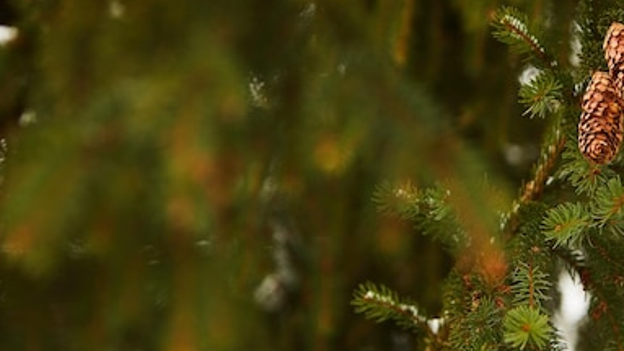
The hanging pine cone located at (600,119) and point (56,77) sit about 303 millimeters from each other.
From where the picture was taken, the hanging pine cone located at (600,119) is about 808 millimeters away.
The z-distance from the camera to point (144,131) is 625 millimeters.
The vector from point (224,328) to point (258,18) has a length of 151 millimeters.
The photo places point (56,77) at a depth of 677 millimeters.
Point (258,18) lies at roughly 694 millimeters from the camera.
